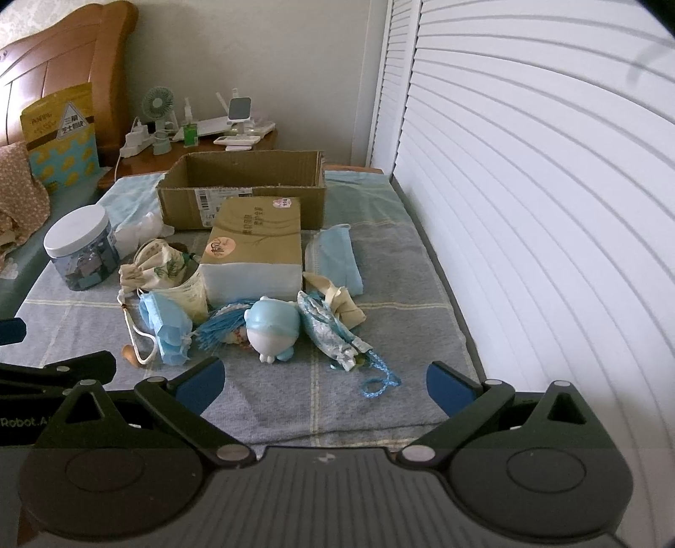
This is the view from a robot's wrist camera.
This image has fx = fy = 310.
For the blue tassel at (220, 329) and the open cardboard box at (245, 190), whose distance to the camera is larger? open cardboard box
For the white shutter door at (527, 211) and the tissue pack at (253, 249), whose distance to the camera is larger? tissue pack
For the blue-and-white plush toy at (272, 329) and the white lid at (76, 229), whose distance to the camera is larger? white lid
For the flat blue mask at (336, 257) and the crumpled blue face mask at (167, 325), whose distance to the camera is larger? flat blue mask
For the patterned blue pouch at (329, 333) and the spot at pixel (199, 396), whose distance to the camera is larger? patterned blue pouch at (329, 333)
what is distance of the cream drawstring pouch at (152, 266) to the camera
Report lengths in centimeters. 30.6
